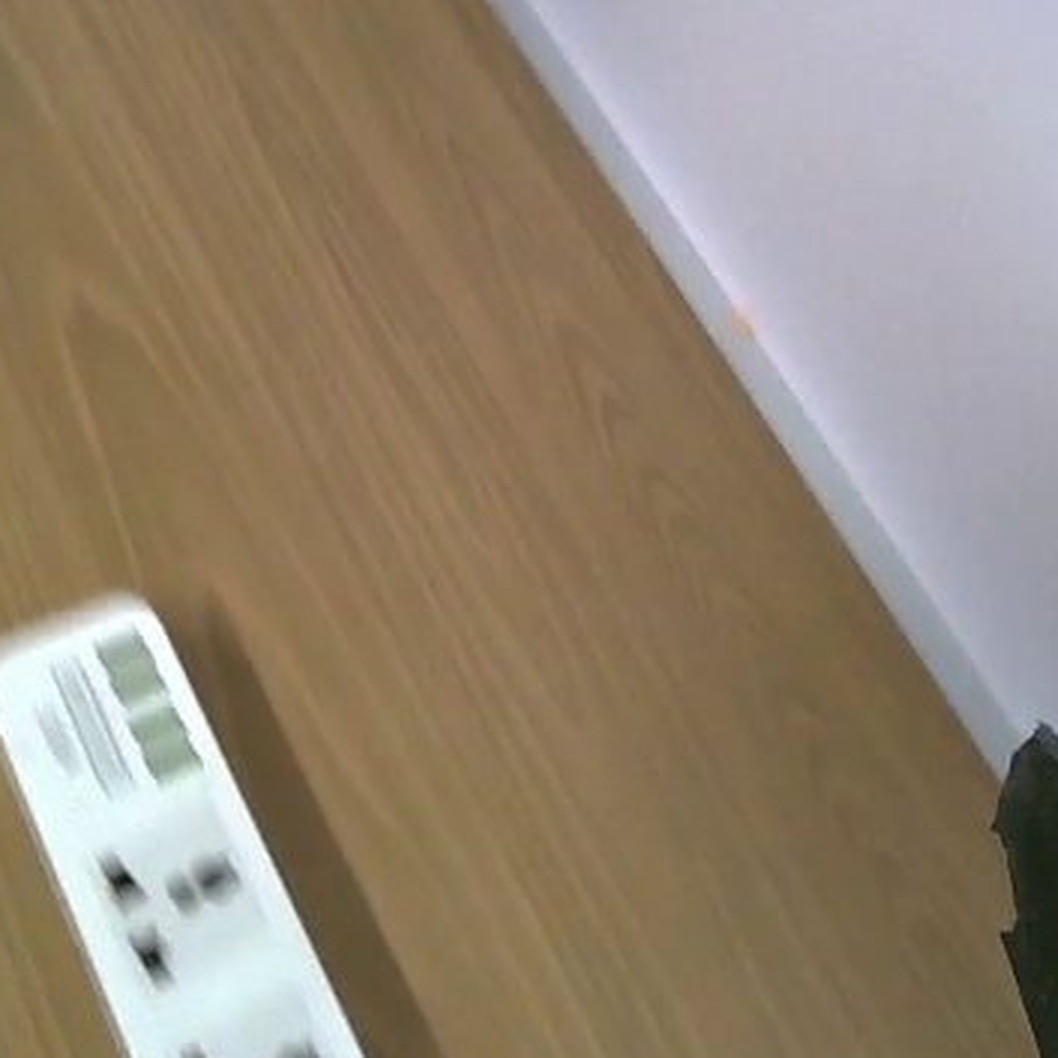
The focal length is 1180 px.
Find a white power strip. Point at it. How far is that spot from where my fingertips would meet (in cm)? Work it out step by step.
Where the fingertips would meet: at (454, 827), depth ≈ 9.6 cm
White power strip: at (226, 1017), depth ≈ 28.3 cm
Ahead = object depth − fingertip depth = 28.3 − 9.6 = 18.7 cm
Right of the fingertips ≈ -5.4 cm
Down from the fingertips ≈ 11.1 cm
Straight-line distance = √(ahead² + right² + down²) = √(18.7² + (-5.4)² + 11.1²) = 22.4 cm
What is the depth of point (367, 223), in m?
0.45
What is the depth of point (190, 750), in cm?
31.0
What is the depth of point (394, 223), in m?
0.45
